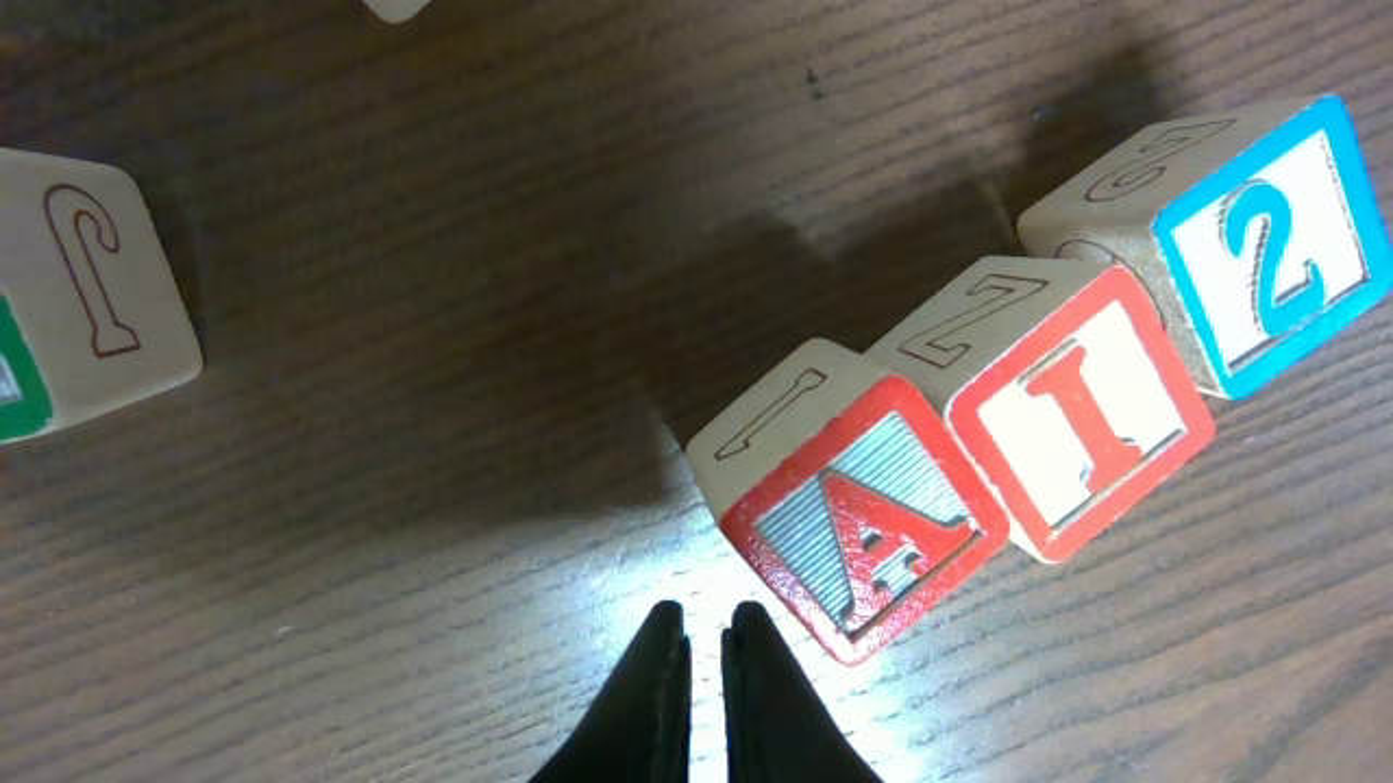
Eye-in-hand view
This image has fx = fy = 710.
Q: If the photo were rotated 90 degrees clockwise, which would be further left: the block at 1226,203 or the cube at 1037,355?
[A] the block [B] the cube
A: [B]
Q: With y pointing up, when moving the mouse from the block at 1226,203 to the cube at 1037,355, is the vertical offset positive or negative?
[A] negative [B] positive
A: [A]
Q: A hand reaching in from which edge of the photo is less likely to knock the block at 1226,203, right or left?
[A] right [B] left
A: [B]
